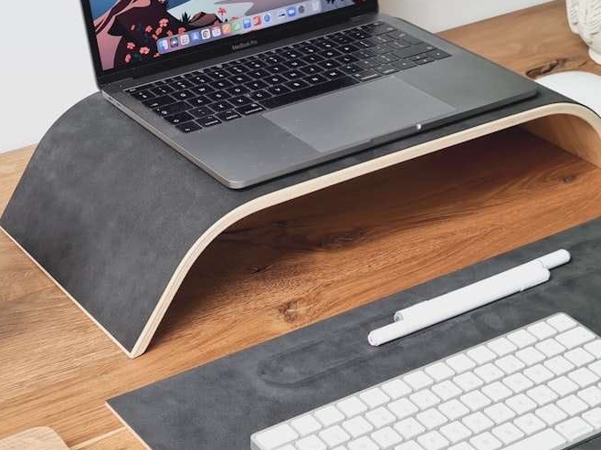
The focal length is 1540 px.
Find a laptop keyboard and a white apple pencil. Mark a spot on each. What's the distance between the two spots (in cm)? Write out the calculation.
Laptop keyboard: pixel (284, 76), depth ≈ 130.6 cm
White apple pencil: pixel (469, 298), depth ≈ 117.2 cm
Gap across the image ≈ 22.1 cm
Depth gap = 130.6 − 117.2 = 13.4 cm
Total distance = √(gap across the image² + depth gap²) = √(22.1² + 13.4²) = 25.8 cm
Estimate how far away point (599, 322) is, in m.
1.137
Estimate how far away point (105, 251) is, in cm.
119.8
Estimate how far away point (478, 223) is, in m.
1.299
